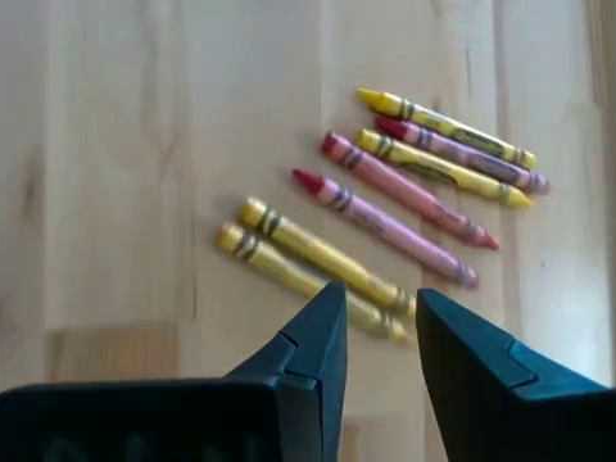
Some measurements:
Along the camera's viewing axis, point (131,148) is 0.146 m out.
The depth gap between point (63,22) and the farther point (388,21) is 0.033 m.
From the viewpoint of this photo, the far-middle group at (407,185) is 0.166 m away.
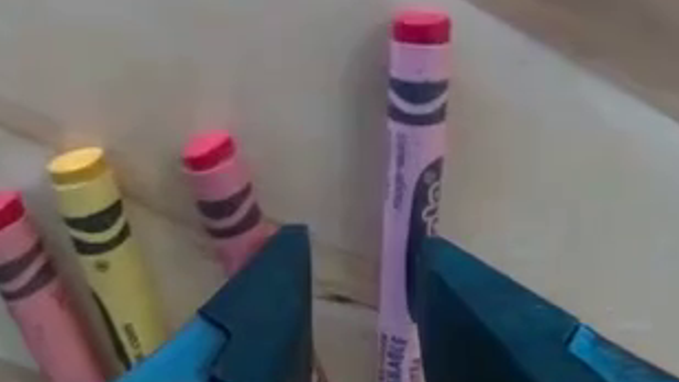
Along the camera's viewing axis, the yellow crayon at (97,238) is 0.105 m out.
From the viewpoint of this photo, the magenta crayon at (409,161) is 0.106 m away.
